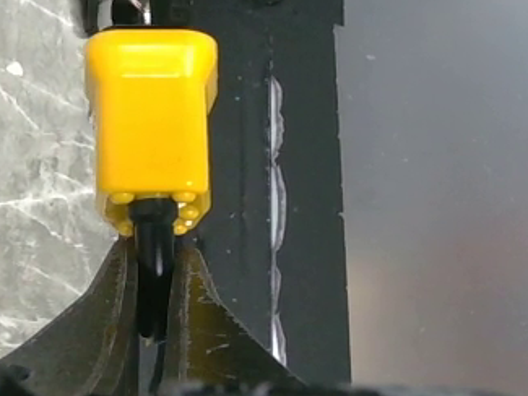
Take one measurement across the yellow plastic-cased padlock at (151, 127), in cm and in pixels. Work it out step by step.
True span ≈ 3.4 cm
Endpoints: (151, 30), (151, 197)
Apparent span = 197 − 30 = 167 px
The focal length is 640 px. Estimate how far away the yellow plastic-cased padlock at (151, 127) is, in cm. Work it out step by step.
Depth = focal length × true span / apparent span = 640 × 3.4 / 167 = 13.0 cm
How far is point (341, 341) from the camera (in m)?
0.419
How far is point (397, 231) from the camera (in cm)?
45.2
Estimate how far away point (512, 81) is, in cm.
52.0
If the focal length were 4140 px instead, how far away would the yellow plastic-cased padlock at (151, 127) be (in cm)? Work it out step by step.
Depth = focal length × true span / apparent span = 4140 × 3.4 / 167 = 84.3 cm
